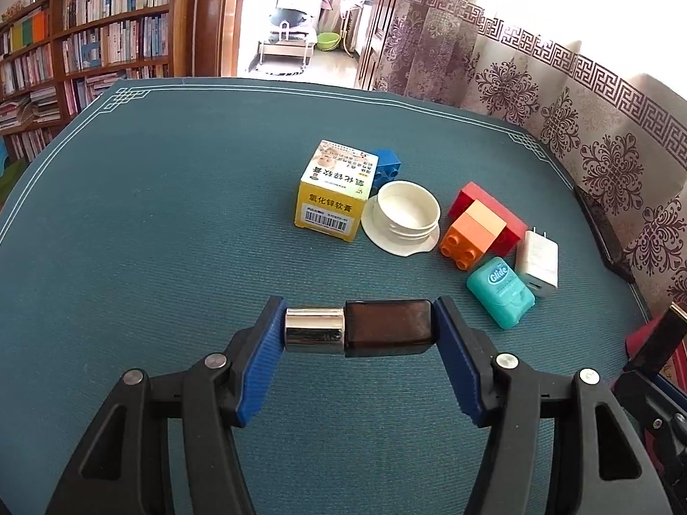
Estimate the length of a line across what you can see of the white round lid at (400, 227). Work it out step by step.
Actual size ≈ 6.1 cm
Endpoints: (399, 256), (402, 180)
Size in the image = √((402 - 399)² + (256 - 180)²) = 76 px
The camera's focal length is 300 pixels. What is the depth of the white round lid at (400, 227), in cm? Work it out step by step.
Distance = focal length × actual size / size in the image = 300 × 6.1 / 76 = 24.1 cm
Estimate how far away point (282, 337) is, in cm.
10.7
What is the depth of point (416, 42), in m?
0.55
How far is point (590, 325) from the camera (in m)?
0.20
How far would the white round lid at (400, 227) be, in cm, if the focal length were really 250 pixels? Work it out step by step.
Distance = focal length × actual size / size in the image = 250 × 6.1 / 76 = 20.1 cm
